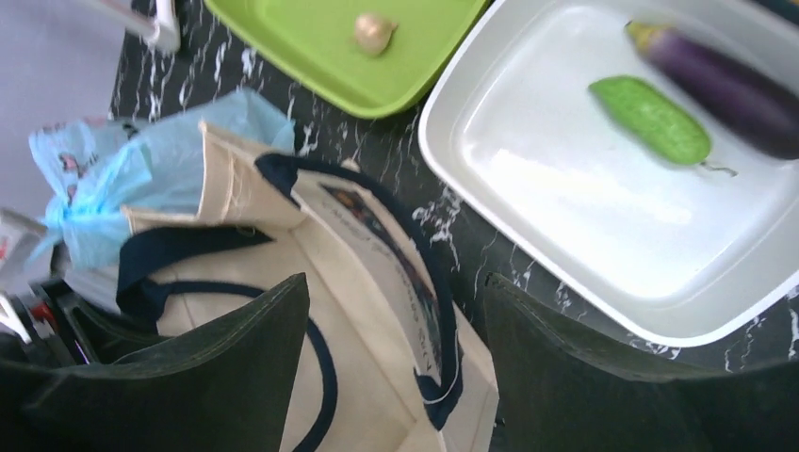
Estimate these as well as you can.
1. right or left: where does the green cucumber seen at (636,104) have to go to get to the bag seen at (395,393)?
left
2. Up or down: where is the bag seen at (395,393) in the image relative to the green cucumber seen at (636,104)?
down
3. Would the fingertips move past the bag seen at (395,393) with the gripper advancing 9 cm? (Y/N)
Y
